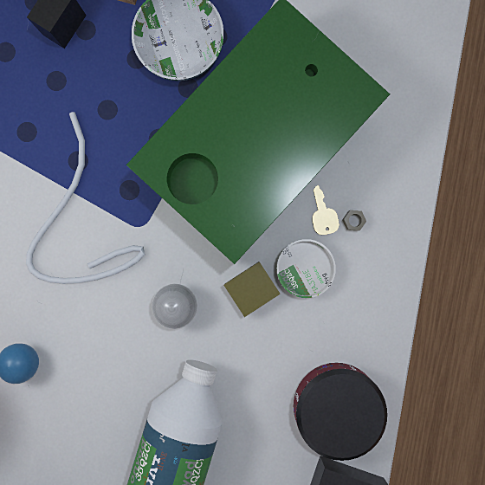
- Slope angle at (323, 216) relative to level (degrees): 0
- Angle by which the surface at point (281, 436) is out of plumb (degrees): 90
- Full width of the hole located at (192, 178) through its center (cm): 4.4
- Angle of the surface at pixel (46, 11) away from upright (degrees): 90
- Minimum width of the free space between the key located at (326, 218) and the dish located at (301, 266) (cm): 0.9
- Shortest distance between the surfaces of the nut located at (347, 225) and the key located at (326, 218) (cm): 0.4
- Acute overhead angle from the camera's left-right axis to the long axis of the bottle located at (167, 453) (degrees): 73
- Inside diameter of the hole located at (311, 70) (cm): 1.1
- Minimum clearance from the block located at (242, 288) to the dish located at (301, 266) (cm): 0.6
